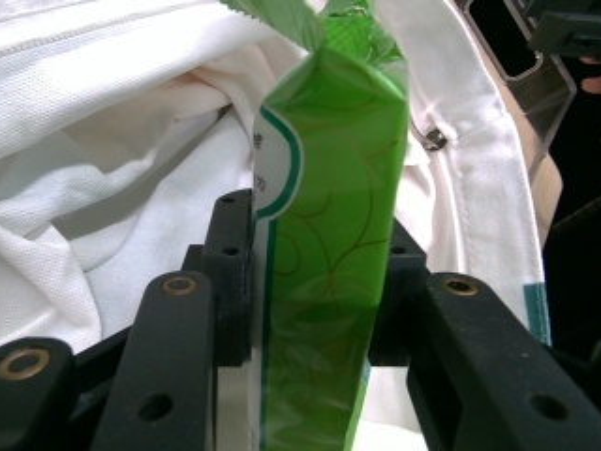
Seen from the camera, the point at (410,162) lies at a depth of 17.5cm.
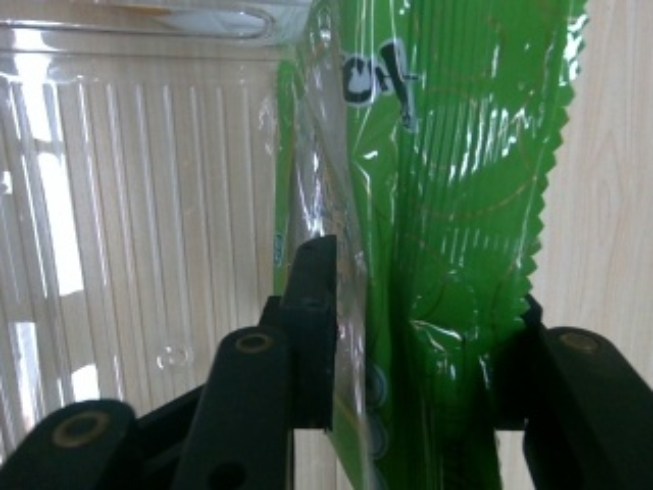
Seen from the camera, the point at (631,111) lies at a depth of 22.7cm.
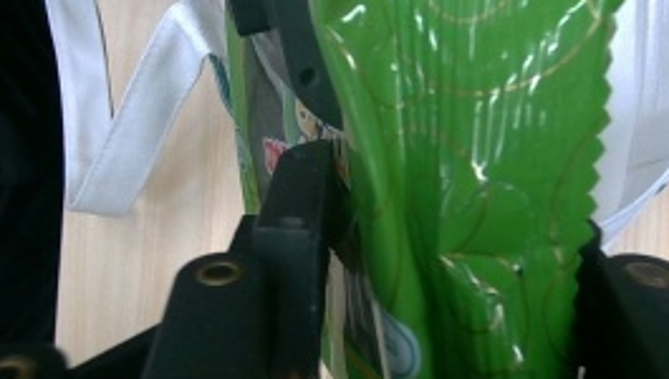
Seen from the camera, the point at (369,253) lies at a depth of 7.5cm.
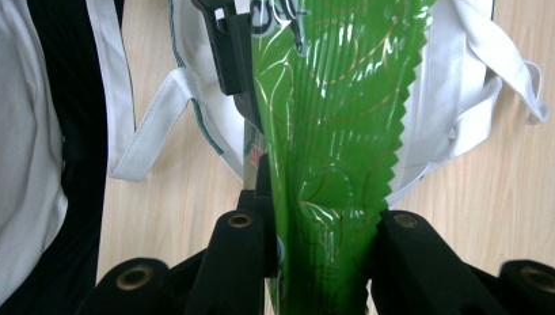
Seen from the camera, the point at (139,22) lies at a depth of 28.3cm.
